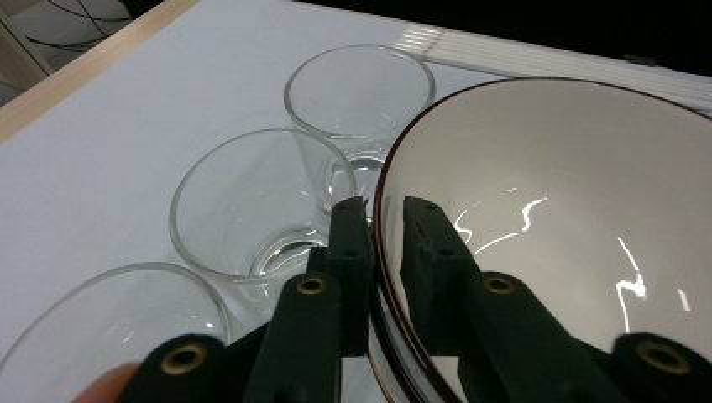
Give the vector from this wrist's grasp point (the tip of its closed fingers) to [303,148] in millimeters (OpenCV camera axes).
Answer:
(-34, -32, 57)

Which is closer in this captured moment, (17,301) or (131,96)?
(17,301)

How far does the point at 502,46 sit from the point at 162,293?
13.04 inches

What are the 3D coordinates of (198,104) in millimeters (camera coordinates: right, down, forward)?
(-135, -84, 315)

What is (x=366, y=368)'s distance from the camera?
18.2 cm

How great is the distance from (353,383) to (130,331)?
0.334 feet

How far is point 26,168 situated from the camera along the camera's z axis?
283mm

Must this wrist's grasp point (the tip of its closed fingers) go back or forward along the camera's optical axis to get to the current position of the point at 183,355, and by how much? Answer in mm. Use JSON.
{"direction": "back", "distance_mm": 56}

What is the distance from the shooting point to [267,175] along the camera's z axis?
0.178 m

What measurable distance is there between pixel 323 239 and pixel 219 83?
7.88 inches

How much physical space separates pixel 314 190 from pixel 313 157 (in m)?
0.037

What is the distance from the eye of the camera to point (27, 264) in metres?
0.231

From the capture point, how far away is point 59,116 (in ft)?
1.044

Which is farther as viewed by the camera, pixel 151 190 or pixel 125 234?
pixel 151 190

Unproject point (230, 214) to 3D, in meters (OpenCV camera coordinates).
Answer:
(-0.059, 0.006, 0.172)

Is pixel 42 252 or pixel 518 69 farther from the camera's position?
pixel 518 69

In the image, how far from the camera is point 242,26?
0.388 meters

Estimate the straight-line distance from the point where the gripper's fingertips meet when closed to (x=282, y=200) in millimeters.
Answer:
101

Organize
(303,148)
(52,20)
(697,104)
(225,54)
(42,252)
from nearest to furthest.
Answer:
(303,148), (42,252), (697,104), (225,54), (52,20)

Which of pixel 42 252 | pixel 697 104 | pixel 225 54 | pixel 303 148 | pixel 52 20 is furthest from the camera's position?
pixel 52 20

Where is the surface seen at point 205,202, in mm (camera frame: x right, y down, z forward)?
(-64, 0, 155)

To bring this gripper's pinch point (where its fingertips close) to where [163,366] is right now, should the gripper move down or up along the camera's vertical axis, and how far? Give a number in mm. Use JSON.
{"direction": "down", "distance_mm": 17}

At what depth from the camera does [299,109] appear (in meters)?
0.183

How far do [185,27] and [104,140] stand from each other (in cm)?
17.3

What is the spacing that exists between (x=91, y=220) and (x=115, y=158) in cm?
5.8

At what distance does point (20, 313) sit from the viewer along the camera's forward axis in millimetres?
212

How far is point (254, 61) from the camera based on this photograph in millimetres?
348
